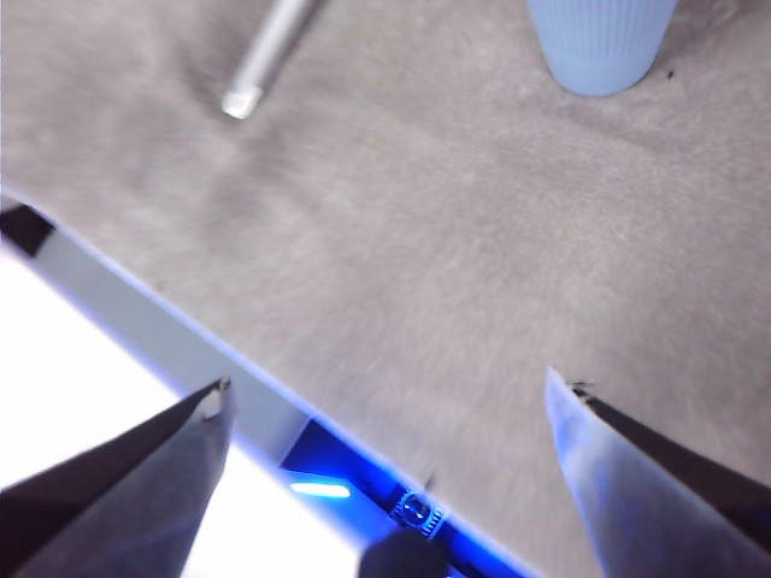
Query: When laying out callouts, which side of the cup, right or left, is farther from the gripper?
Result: Right.
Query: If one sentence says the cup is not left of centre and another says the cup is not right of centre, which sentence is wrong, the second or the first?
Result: The second.
